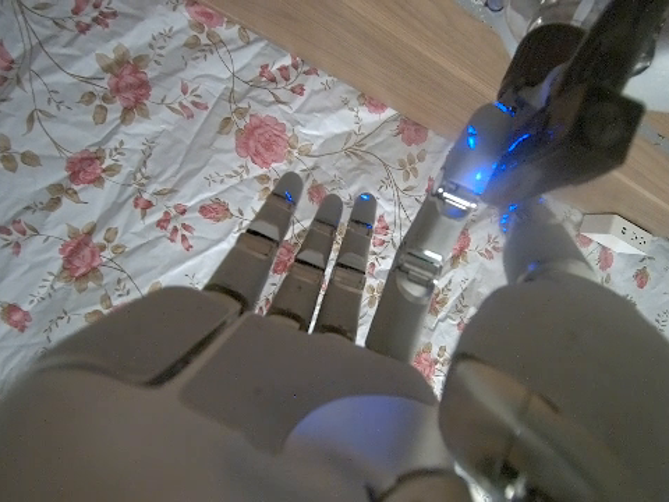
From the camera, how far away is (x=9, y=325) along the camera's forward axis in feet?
1.593

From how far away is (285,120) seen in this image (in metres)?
0.529

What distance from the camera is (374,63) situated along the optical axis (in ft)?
1.508

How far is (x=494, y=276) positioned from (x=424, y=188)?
208 millimetres

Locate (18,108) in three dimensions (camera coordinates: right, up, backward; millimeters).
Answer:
(-417, 176, -477)

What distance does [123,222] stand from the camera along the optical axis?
49.7 centimetres

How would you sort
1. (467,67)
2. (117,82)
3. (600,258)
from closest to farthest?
(467,67) → (117,82) → (600,258)

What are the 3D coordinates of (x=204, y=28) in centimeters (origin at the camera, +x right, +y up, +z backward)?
(-19.1, 30.7, -50.4)

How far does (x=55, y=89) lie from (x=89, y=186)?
0.123 metres

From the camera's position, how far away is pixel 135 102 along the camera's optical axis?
1.624ft

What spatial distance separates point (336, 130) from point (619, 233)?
2.009 feet

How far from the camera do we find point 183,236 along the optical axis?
0.509 metres

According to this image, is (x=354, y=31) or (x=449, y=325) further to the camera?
(x=449, y=325)

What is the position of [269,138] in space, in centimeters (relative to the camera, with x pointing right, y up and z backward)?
(-10.1, 16.7, -52.7)

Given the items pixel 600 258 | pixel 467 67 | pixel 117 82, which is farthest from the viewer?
pixel 600 258

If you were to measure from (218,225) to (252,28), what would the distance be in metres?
0.280

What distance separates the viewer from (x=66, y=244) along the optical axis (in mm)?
490

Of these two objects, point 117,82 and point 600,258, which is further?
point 600,258

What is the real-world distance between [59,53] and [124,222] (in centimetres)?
22.1

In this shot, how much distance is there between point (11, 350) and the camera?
0.487 metres

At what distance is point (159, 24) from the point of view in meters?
0.495

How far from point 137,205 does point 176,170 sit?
2.84 inches

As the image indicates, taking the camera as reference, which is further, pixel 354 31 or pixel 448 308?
pixel 448 308
